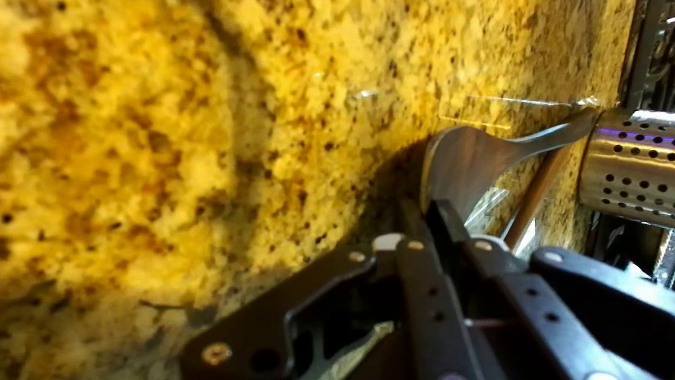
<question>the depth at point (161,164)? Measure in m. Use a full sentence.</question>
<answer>Point (161,164) sits 0.112 meters from the camera.</answer>
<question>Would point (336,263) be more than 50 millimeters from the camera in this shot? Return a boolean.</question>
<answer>true</answer>
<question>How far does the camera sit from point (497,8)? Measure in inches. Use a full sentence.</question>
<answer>Point (497,8) has a depth from the camera of 8.9 inches.</answer>
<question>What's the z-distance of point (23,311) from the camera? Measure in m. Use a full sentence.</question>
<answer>In this image, the depth of point (23,311) is roughly 0.097 meters.</answer>
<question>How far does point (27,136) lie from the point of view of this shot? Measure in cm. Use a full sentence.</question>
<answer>The distance from the camera to point (27,136) is 9.0 centimeters.</answer>
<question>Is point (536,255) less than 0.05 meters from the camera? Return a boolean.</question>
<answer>false</answer>
